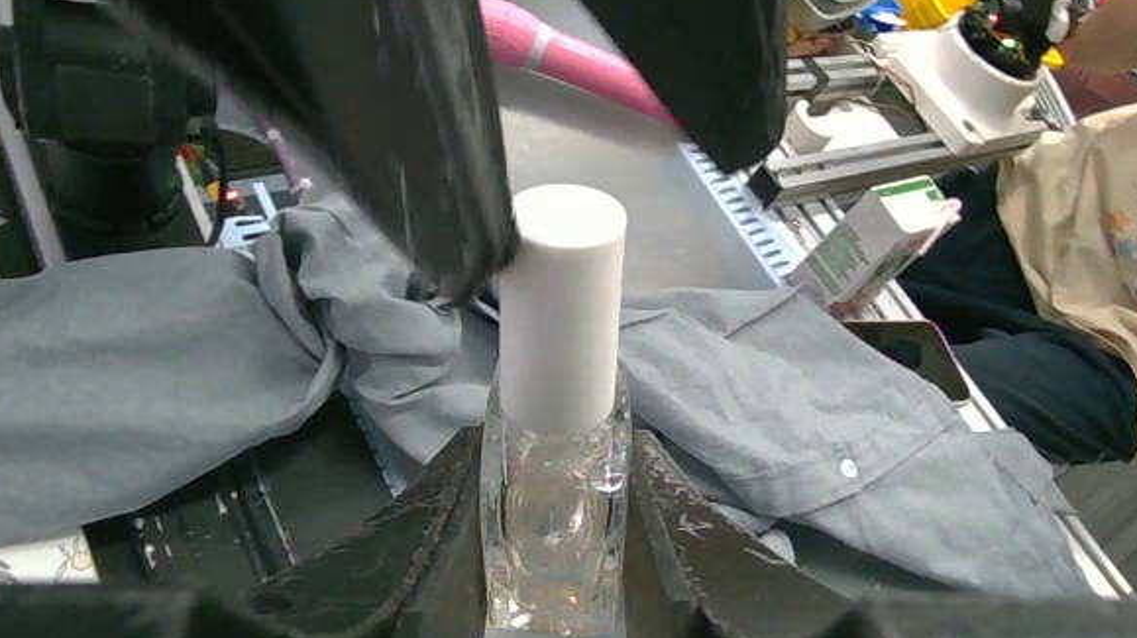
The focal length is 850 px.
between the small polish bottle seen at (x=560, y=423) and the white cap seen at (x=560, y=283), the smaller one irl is the white cap.
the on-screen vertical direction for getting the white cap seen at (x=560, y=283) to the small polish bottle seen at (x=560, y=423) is down
